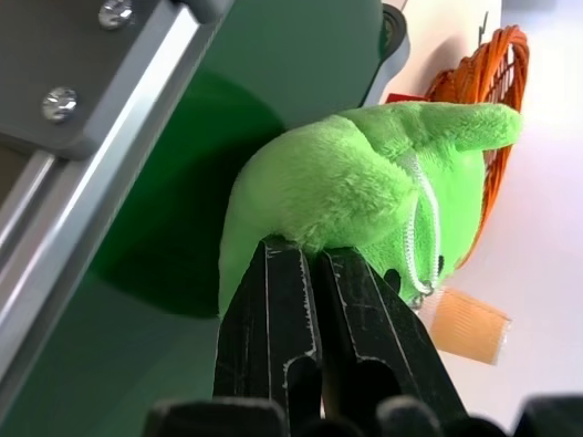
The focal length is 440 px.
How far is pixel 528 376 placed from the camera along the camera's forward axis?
529 millimetres

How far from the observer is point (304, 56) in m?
0.140

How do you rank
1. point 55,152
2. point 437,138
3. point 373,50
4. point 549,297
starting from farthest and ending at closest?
1. point 549,297
2. point 373,50
3. point 437,138
4. point 55,152

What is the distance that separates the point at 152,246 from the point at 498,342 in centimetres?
40.4

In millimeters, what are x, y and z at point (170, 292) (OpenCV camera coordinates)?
(-31, 19, 109)

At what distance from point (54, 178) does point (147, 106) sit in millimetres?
23

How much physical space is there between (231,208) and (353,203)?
37mm

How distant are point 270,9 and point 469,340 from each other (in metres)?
0.390

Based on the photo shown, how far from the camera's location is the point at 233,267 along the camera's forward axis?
11.0 centimetres

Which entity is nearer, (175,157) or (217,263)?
(175,157)

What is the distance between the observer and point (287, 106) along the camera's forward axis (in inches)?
5.38

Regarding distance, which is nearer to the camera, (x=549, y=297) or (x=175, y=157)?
(x=175, y=157)

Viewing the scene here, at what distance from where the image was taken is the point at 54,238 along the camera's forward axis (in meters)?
0.078

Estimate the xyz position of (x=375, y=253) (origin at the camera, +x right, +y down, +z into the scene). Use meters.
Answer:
(0.019, 0.008, 0.099)

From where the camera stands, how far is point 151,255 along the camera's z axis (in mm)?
100

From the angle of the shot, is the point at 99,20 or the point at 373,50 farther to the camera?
the point at 373,50

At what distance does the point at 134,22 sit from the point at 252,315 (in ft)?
0.207

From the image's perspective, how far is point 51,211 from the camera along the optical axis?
7.9 cm

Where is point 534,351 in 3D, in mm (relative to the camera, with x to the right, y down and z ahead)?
(295, 161, 537)

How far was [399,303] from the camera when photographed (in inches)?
2.84

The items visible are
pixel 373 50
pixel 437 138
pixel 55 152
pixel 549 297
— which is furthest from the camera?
pixel 549 297

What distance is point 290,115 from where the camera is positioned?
139mm
